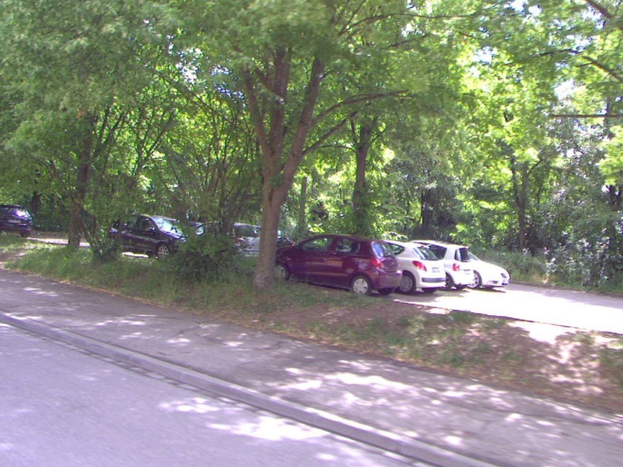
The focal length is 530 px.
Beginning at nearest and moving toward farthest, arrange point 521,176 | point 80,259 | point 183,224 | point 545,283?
point 183,224
point 80,259
point 545,283
point 521,176

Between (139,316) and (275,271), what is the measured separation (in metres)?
3.47

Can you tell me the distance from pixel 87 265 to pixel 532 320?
11.3 meters

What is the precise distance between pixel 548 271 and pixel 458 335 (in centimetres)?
2001

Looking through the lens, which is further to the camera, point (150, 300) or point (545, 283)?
point (545, 283)

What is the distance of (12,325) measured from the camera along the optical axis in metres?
8.98

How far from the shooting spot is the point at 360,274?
13421 mm

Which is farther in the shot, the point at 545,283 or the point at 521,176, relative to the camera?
the point at 521,176

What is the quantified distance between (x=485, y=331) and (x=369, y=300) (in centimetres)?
326

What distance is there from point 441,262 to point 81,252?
1049 centimetres

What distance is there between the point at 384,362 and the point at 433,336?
4.67ft

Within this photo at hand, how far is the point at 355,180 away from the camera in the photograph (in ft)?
70.4

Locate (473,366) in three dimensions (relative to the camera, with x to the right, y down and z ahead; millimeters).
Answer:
(2451, 1922, 7710)

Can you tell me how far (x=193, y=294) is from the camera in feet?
41.6

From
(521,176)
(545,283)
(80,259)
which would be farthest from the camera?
(521,176)

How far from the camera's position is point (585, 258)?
2585cm

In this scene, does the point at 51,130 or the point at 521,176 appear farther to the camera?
the point at 521,176

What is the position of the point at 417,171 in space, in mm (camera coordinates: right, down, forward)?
(7344, -4106, 36483)

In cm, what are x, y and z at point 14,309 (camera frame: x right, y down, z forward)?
(-490, 127, 979)

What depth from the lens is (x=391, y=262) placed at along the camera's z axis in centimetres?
1349

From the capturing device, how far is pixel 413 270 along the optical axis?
580 inches

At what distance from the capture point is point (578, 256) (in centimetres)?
2637

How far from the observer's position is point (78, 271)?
47.7 feet
